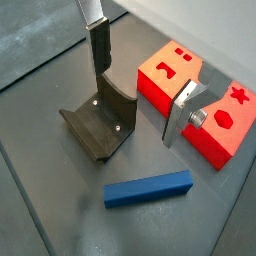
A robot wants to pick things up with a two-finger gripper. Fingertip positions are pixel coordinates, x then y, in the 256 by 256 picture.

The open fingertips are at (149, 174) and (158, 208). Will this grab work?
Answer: Yes

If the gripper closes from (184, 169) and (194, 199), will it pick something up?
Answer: No

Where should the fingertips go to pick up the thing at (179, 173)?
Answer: [[144, 176], [149, 208]]

